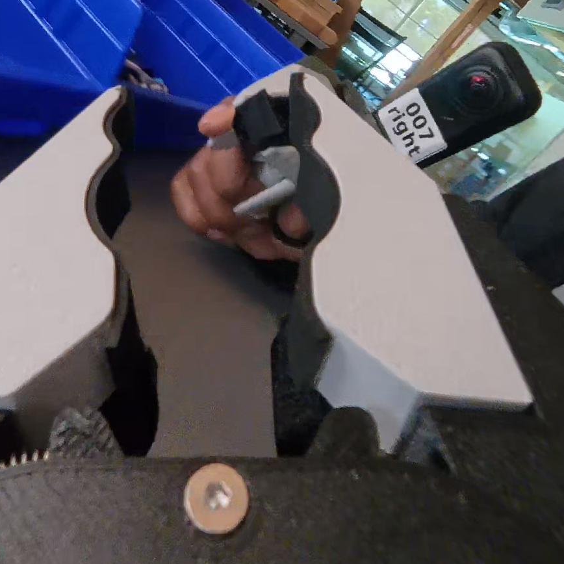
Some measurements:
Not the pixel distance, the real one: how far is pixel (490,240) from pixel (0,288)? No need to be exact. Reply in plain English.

The vector from pixel (490,240) to pixel (0,288) has a length of 8 centimetres.

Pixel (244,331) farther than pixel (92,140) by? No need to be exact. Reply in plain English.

With pixel (92,140) set to zero depth, pixel (244,331) sits at 22 centimetres.

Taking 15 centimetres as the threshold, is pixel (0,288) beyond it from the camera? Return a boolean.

False

